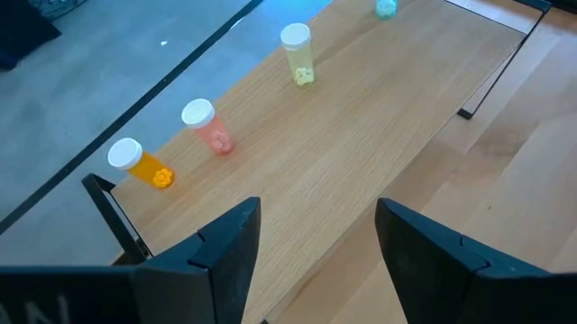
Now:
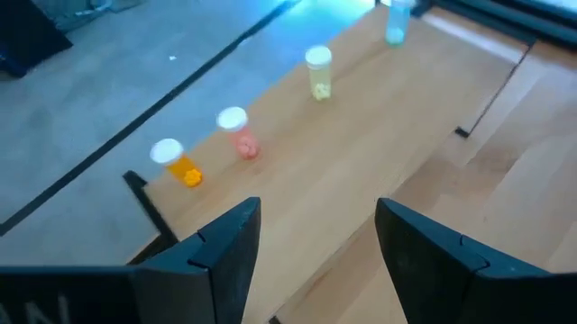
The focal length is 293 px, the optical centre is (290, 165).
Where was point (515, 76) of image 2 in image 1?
[525, 45]
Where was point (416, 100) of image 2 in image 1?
[410, 80]
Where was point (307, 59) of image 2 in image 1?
[283, 39]
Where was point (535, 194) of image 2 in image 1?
[546, 180]
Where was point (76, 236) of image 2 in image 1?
[76, 229]
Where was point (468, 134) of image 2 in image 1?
[471, 115]
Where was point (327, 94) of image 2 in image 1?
[310, 79]
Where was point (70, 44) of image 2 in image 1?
[59, 33]
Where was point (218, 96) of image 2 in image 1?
[212, 82]
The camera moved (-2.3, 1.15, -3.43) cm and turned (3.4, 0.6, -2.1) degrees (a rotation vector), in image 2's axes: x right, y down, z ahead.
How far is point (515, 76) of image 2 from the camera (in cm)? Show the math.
Match in image 1: (525, 45)
Lens distortion: small
Corrected for the turn = (525, 45) rotated by (-3.4, -0.6, 2.1) degrees = (519, 74)
Shift in x = 519 − 515 = 4 px, too small to triangulate
Depth by eye ≈ 49.8 cm
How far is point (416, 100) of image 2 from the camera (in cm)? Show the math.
Match in image 1: (410, 80)
Lens distortion: small
Corrected for the turn = (410, 80) rotated by (-3.4, -0.6, 2.1) degrees = (407, 103)
Shift in x = 407 − 416 = -9 px, too small to triangulate
Depth by eye ≈ 33.0 cm
